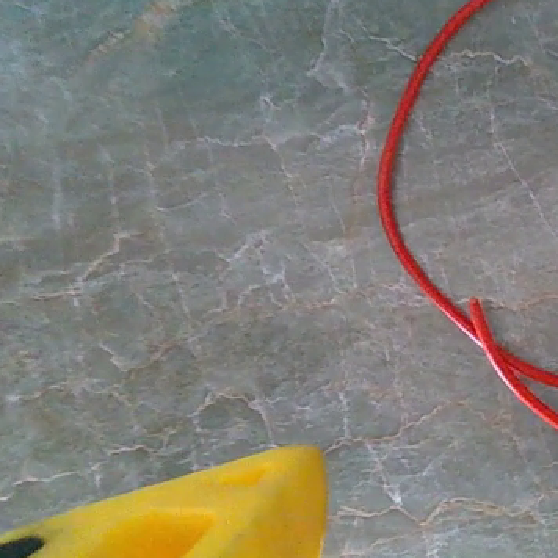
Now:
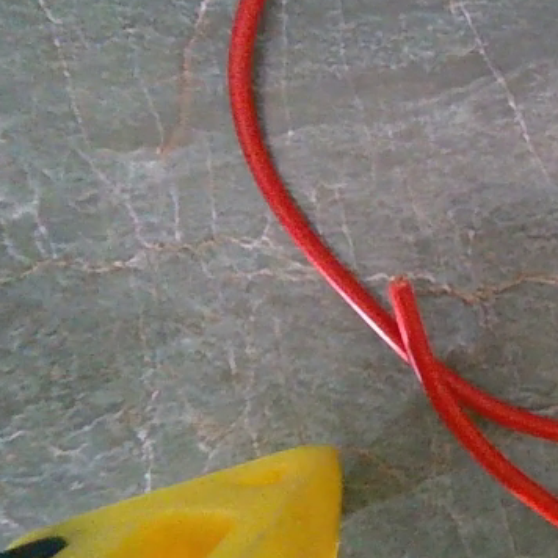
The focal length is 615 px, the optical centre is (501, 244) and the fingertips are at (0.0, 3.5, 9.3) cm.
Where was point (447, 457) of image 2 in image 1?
[508, 403]
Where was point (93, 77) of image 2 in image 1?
[308, 203]
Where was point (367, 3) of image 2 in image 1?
[448, 149]
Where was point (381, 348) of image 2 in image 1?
[467, 341]
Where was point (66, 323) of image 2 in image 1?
[300, 337]
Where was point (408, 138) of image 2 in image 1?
[475, 221]
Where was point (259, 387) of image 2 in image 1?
[402, 367]
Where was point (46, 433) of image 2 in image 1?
[292, 397]
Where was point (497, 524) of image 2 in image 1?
[540, 442]
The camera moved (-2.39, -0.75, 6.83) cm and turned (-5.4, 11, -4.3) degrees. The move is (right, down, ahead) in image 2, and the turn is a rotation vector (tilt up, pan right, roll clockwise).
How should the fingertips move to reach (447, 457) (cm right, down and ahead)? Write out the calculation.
Same point in image 1: (508, 403)
Lens distortion: small
With the camera's turn undone = (508, 403) rotated by (5.4, -11, 4.3) degrees = (380, 340)
Parallax in y = 340 − 457 = -117 px
Pixels from centre = 340 − 244 = 96 px
Depth = (focal length × move down − pixels from centre × move ahead) ÷ parallax = (615 × (-0.75) − 96 × 6.83) ÷ (-117) = (-461.25 − 655.68) ÷ (-117) = -1116.93 ÷ (-117) = 9.5 cm
Right of the camera = (x − centre x) × depth ÷ focal length = (447 − 501) × 9.5 ÷ 615 = -0.8 cm
Down from the camera = (y − centre y) × depth ÷ focal length = (457 − 244) × 9.5 ÷ 615 = 3.3 cm
From the fingertips = (right, down, depth) − fingertips = (-0.8, 3.3, 9.5) − (0.0, 3.5, 9.3) = (-0.8, -0.2, 0.2) cm
Would the fingertips close on that exact spot? yes
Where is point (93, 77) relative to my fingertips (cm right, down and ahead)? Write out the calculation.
Same point in image 1: (308, 203)
Lens distortion: small
With the camera's turn undone = (308, 203) rotated by (5.4, -11, 4.3) degrees = (171, 117)
Parallax in x = 171 − 93 = 78 px
Pixels from centre = 171 − 501 = -330 px
Depth = (focal length × move right − pixels from centre × move ahead) ÷ parallax = (615 × (-2.39) − (-330) × 6.83) ÷ 78 = (-1469.85 − (-2253.9)) ÷ 78 = 784.05 ÷ 78 = 10.1 cm
Right of the camera = (x − centre x) × depth ÷ focal length = (93 − 501) × 10.1 ÷ 615 = -6.7 cm
Down from the camera = (y − centre y) × depth ÷ focal length = (77 − 244) × 10.1 ÷ 615 = -2.7 cm
From the fingertips = (right, down, depth) − fingertips = (-6.7, -2.7, 10.1) − (0.0, 3.5, 9.3) = (-6.7, -6.2, 0.8) cm
Would the fingertips close on that exact spot? no
